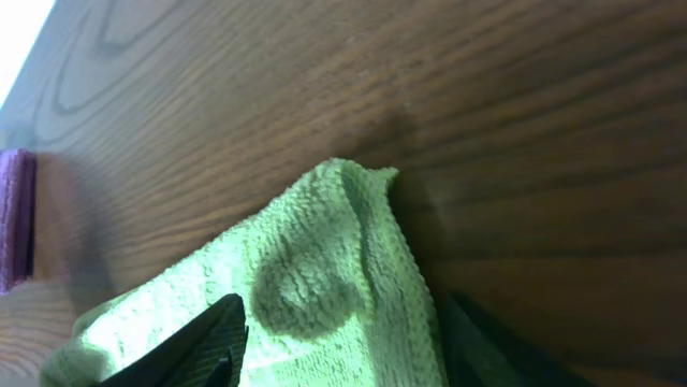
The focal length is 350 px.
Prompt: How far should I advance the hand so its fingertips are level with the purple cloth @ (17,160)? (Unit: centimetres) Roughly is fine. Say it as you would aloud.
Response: twenty-six centimetres

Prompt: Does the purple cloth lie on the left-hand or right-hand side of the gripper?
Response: left

